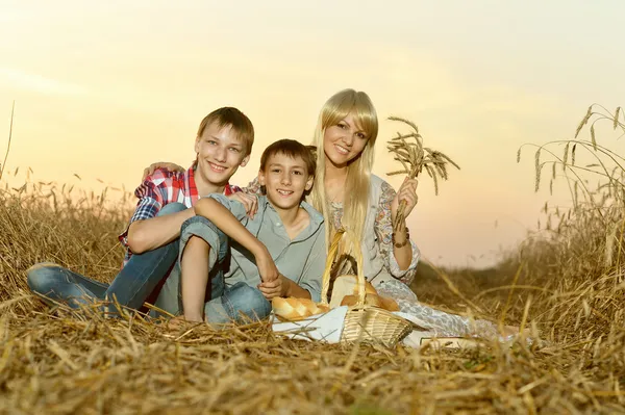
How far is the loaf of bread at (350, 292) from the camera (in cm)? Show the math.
Edge pixels: (329, 303), (399, 307)
True span: about 34.0 cm
Apparent span = sqrt((399 - 329)^2 + (307 - 303)^2) = 70 px
Focal length: about 680 px
Distance from the camera = focal length * true span / apparent span = 680 * 34.0 / 70 = 330.3 cm
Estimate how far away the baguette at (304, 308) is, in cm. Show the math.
Edge pixels: (271, 309), (329, 309)
True span: about 24.9 cm
Apparent span = 329 - 271 = 58 px
Distance from the camera = focal length * true span / apparent span = 680 * 24.9 / 58 = 291.9 cm
